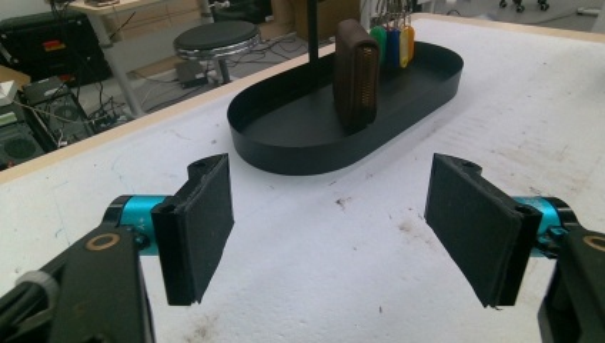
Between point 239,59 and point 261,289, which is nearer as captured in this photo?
point 261,289

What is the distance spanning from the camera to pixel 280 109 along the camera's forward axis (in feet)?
1.179

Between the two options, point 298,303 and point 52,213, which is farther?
point 52,213

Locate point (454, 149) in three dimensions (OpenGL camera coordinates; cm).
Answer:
(13.6, 2.0, -27.6)

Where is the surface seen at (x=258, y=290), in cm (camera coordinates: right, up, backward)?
(-2.6, -7.2, -18.7)

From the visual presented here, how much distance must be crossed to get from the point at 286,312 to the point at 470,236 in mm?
123

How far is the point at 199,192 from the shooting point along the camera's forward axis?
3.16 inches

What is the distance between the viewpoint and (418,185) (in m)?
0.245

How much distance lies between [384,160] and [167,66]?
92.80 inches

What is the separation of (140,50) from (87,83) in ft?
3.215

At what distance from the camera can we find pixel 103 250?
0.063 meters

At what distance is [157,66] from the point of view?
2.215 meters

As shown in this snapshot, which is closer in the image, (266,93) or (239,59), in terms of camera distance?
(266,93)

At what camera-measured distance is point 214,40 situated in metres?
1.044

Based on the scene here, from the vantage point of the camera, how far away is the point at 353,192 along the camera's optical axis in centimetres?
24.6

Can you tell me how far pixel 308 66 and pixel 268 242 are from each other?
0.247m

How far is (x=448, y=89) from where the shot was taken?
0.330 metres
